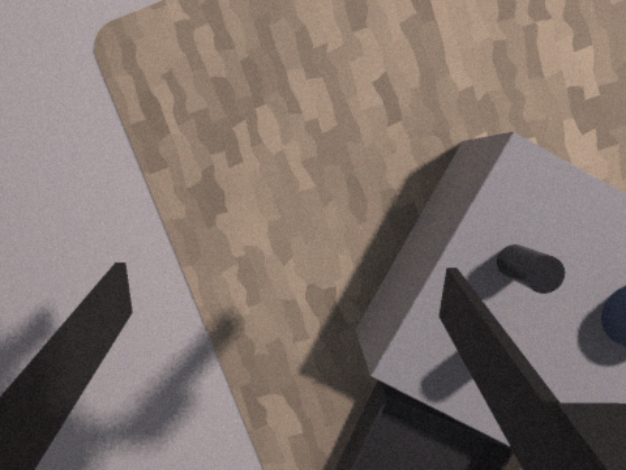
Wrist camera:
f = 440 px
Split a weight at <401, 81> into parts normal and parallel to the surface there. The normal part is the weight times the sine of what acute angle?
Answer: 90 degrees
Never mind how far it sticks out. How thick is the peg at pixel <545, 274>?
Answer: 0.7 inches
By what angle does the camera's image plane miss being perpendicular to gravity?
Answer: 8 degrees
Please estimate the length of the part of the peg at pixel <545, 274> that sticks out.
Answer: 1.2 inches
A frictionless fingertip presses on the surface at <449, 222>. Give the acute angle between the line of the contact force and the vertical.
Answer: 90 degrees
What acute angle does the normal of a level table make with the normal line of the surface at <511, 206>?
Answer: 0 degrees
